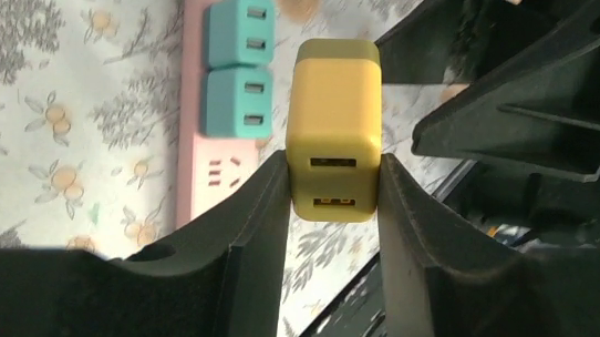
If the robot finishes with the pink power strip and moves on to the yellow plug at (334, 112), is its sideways motion in the image to the left or right?
Answer:
Right
If you reflected this image in a mirror held along its side edge, would the reflection show the pink power strip to the right or left of the yellow plug?
Answer:
Right
